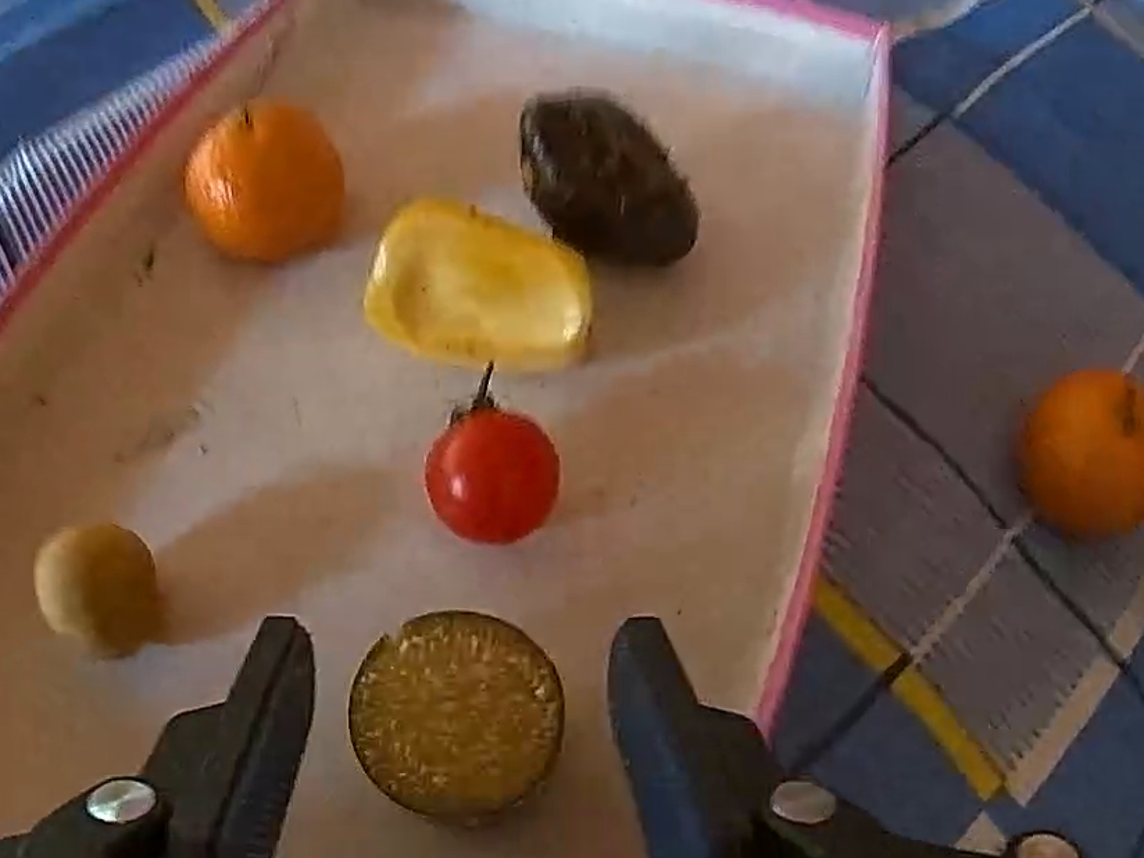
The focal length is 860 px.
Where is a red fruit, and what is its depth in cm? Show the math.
Location: (489, 471)
Edges: (449, 425), (538, 528)
Size in the image = √((538 − 449)² + (528 − 425)²) = 136 px
True size ≈ 2.6 cm
Depth = focal length × true size ÷ size in the image = 860 × 2.6 ÷ 136 = 16.4 cm
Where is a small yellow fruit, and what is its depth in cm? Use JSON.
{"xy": [96, 583], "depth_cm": 15.4}
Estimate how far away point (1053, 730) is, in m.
0.144
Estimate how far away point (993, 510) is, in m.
0.171
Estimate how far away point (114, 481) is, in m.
0.192
